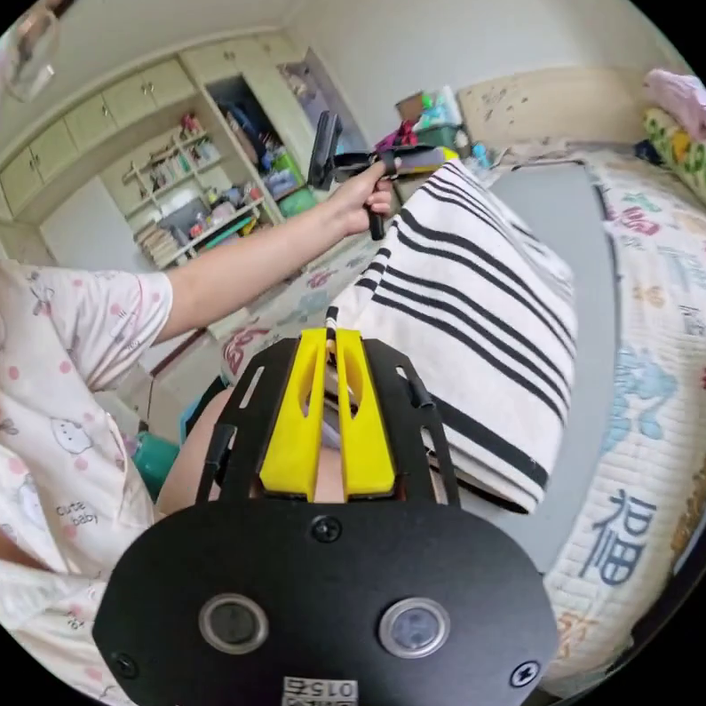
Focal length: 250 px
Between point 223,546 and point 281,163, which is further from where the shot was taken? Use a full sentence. Between point 281,163 and point 223,546, the greater distance from the camera belongs to point 281,163.
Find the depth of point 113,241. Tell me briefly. The distance from the camera to point 113,241 is 2.16 metres.
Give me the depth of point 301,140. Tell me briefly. The depth at point 301,140 is 2.54 metres.
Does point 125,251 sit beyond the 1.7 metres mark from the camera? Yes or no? Yes.
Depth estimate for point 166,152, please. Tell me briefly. Looking through the camera, point 166,152 is about 2.03 metres away.
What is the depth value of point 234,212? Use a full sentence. From where the picture was taken, point 234,212 is about 2.53 metres away.
